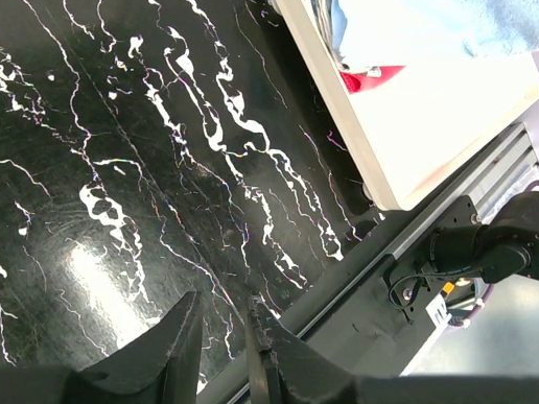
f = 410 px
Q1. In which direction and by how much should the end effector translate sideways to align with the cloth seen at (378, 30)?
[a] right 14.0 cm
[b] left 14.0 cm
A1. a

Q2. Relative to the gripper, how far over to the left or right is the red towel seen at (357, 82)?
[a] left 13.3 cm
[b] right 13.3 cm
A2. b

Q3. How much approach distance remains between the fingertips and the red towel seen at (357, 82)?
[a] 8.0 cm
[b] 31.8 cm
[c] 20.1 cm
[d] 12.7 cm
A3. b

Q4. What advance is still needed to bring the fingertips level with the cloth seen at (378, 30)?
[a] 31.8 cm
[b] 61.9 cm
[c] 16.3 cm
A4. a

